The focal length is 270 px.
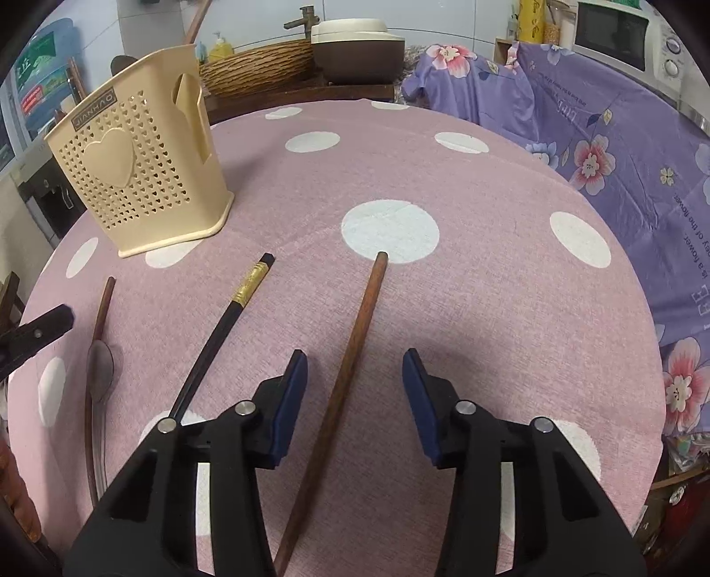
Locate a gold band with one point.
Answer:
(251, 283)

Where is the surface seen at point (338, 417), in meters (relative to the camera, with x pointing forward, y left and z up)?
(0.114, 0.007, -0.059)

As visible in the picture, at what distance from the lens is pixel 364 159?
260mm

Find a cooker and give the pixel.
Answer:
(355, 48)

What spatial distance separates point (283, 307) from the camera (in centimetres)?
15.3

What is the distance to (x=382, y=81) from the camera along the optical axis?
21.05 inches

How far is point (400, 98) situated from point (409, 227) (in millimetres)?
578

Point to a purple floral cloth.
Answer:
[598,132]

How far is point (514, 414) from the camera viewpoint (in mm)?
106

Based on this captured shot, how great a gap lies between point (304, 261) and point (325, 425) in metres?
0.103

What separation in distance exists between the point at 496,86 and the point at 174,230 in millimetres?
769

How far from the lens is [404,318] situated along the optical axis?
0.145 m

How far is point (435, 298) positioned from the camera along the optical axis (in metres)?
0.151

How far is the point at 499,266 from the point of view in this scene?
163 millimetres

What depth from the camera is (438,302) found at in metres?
0.150

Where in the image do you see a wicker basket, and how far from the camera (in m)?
(257, 66), 0.506 m

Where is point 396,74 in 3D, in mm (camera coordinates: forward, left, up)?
(527, -104, 533)

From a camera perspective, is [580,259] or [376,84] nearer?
[580,259]

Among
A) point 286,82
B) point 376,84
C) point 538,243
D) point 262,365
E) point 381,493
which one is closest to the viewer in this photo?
point 381,493

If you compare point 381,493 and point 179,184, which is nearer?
point 381,493

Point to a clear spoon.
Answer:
(100, 363)

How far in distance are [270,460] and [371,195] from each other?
202 mm
